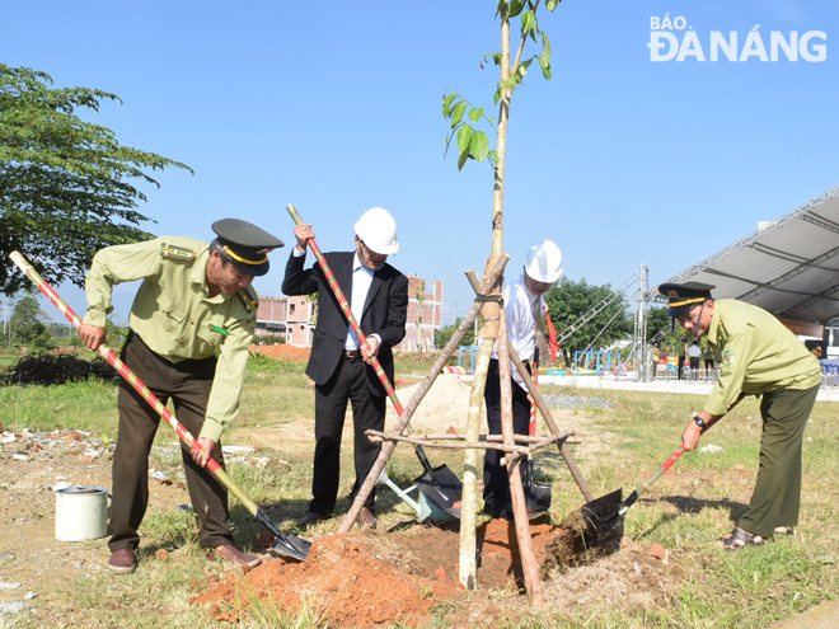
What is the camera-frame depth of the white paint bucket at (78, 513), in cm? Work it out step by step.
Opposite edges: (80, 485), (80, 541)
Real span parallel to the image plane ≈ 31.3 cm
Apparent span = 541 - 485 = 56 px
Focal length ≈ 740 px
Distance = focal length · real span / apparent span = 740 · 31.3 / 56 = 413.6 cm
